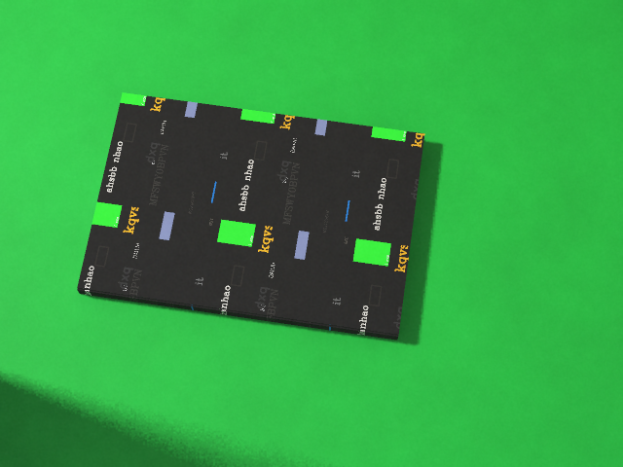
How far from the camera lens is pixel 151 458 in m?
0.680

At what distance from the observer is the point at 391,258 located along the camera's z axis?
0.713 metres

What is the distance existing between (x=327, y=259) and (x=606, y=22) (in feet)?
0.835

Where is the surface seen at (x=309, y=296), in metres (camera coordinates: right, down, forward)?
(-0.001, 0.038, 0.704)

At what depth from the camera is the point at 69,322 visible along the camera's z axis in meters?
0.709

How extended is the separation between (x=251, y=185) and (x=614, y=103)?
0.244 m

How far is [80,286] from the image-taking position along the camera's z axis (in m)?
0.707

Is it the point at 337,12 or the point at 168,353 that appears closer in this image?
the point at 168,353

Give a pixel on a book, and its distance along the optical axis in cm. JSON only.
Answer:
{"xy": [255, 216], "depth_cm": 72.2}

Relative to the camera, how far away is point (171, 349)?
703mm

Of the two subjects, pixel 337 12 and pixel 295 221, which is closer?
pixel 295 221

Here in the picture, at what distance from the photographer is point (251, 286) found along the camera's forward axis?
0.707 meters

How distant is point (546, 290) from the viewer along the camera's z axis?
71.5 cm

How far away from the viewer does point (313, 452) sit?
0.681m

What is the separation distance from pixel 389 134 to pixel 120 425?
0.809 ft

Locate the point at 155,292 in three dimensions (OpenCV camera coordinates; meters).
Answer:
(-0.095, 0.036, 0.706)

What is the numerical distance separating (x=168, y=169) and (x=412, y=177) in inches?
6.05

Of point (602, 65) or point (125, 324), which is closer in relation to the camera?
point (125, 324)
